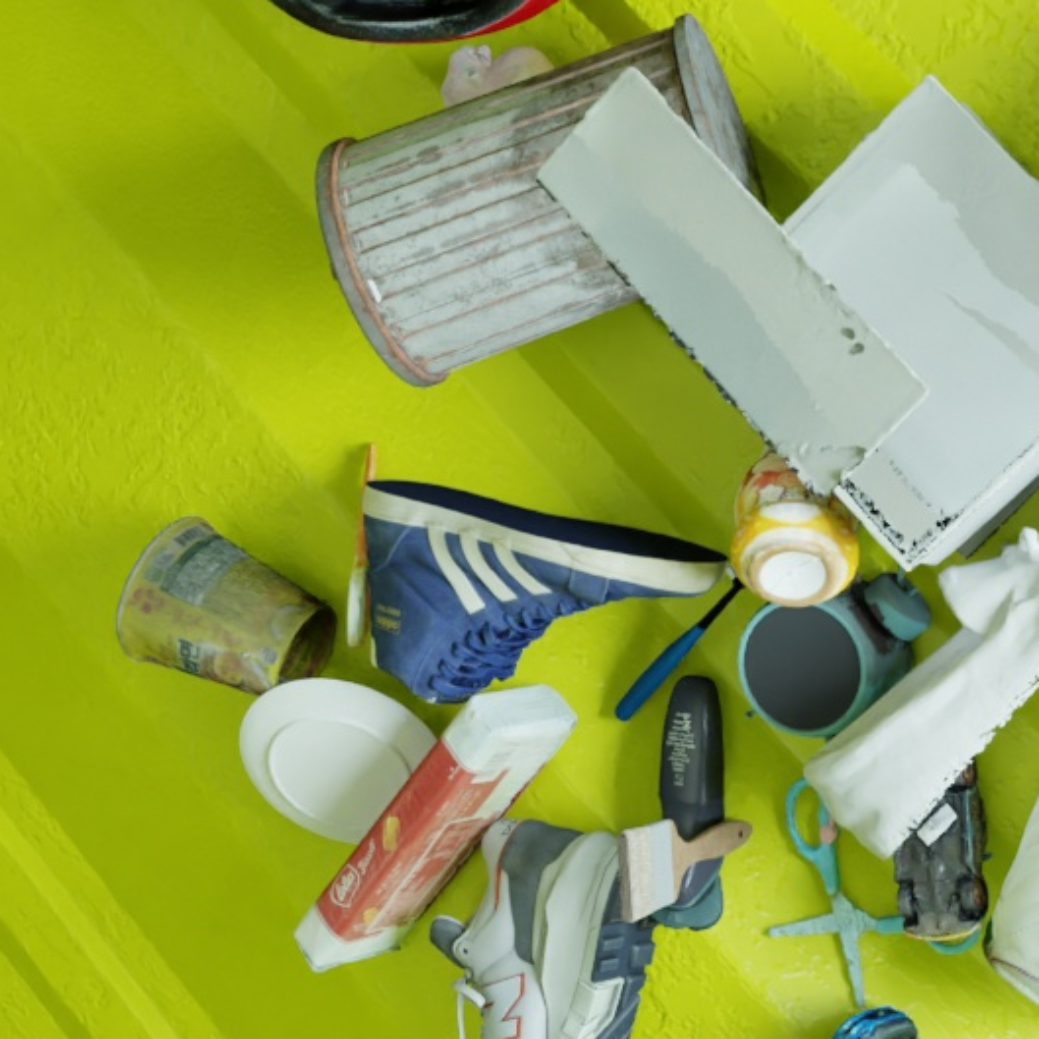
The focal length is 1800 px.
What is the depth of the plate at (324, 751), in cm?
110.9
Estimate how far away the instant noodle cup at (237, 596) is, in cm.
112.2
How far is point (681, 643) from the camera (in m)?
0.975
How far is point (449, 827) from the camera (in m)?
1.065
